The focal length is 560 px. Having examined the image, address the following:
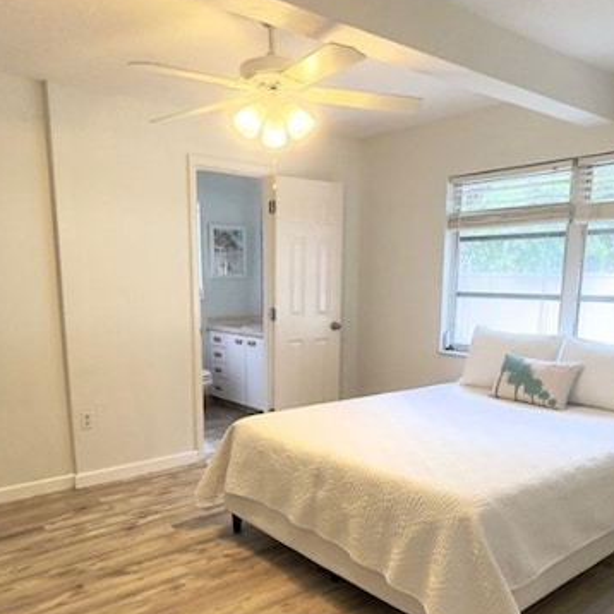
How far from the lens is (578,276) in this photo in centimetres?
359

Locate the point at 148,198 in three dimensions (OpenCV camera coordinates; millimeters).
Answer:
(-1032, -677, 3809)

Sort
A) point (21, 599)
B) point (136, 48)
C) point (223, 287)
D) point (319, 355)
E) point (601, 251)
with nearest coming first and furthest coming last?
point (21, 599), point (136, 48), point (601, 251), point (319, 355), point (223, 287)

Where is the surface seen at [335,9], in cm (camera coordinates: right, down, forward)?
(10, -100, 211)

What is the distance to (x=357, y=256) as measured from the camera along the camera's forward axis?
195 inches

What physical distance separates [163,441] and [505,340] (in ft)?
7.98

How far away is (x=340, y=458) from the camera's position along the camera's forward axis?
2263mm

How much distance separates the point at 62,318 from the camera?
11.5ft

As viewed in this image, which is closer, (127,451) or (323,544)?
(323,544)

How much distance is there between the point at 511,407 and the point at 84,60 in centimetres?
293

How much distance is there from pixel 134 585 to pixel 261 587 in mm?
569

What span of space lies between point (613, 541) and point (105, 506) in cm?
272

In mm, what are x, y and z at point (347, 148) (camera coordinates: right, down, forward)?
(333, -1252, 4834)

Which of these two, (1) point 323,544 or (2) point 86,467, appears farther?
(2) point 86,467

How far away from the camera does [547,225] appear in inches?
148

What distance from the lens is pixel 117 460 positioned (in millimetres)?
3695

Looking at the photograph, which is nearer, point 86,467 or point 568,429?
point 568,429

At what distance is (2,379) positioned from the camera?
3314mm

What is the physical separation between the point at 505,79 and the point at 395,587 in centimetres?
225

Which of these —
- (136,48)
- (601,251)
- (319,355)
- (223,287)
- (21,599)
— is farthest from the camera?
(223,287)

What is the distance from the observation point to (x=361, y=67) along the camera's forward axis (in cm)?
321

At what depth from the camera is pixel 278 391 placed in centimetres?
436

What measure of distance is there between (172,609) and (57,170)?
2.57 m
